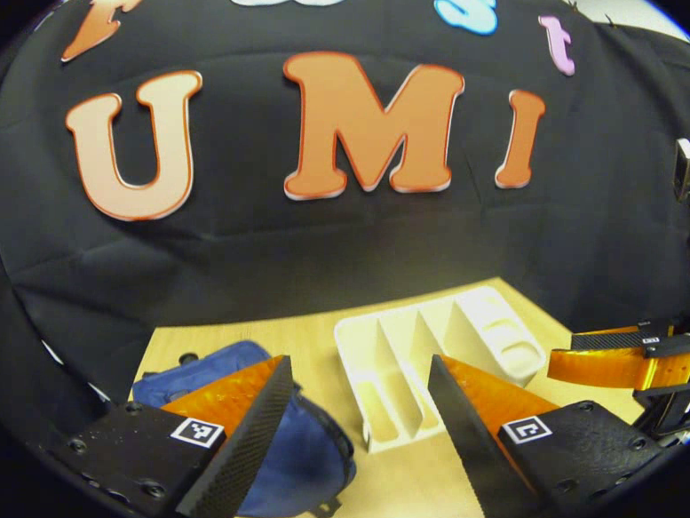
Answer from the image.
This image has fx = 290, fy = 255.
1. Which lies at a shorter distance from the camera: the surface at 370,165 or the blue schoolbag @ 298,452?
the blue schoolbag @ 298,452
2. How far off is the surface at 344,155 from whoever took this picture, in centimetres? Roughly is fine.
around 48 centimetres
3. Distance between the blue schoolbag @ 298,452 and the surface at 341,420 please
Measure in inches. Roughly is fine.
around 5 inches
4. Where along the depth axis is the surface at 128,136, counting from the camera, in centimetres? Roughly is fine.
around 35 centimetres
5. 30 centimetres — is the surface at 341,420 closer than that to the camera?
no
